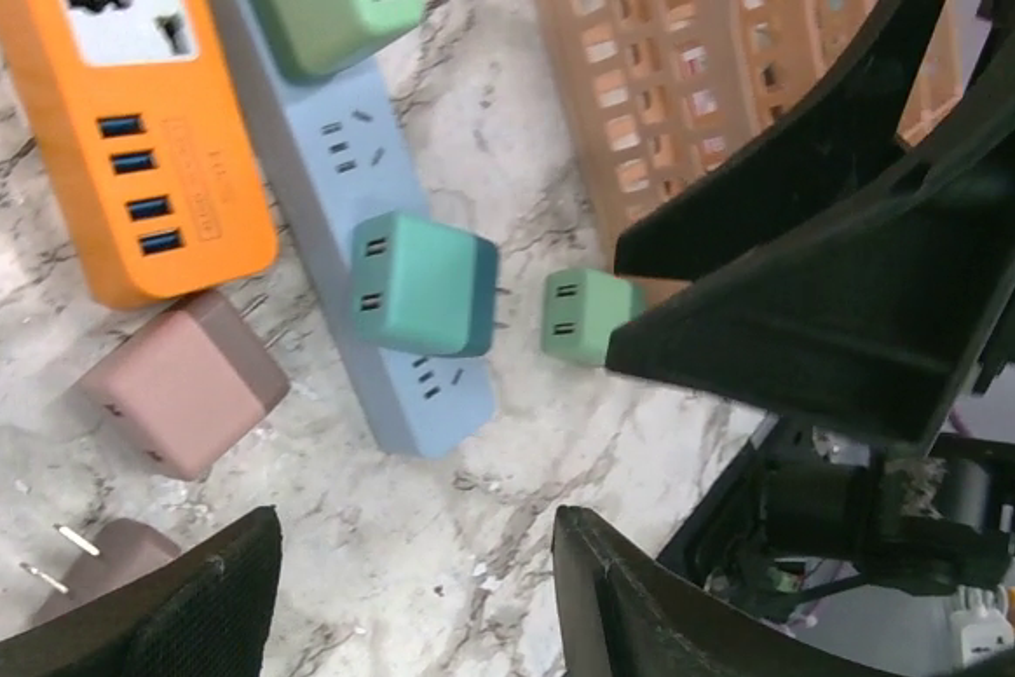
Operator: Which way must the blue power strip at (325, 129) move to reach the orange power strip at (121, 74), left or right?
[1] right
[2] left
Robot: 2
Operator: The green plug at (592, 300) is where the teal plug at (422, 262) has to end up. Which way does it move, left or right?
[1] right
[2] left
Robot: 1
Operator: Quick check: is the teal plug at (422, 262) less than 8 cm wide?
[1] Yes
[2] No
Robot: 1
Operator: The orange power strip at (121, 74) stays put while the green plug at (592, 300) is moved to it. Is that move closer to the camera or farther from the camera?
[1] farther
[2] closer
Robot: 2
Operator: The green plug at (592, 300) remains still. In the picture, must the orange power strip at (121, 74) travel down or up to get to it?
[1] up
[2] down
Robot: 2
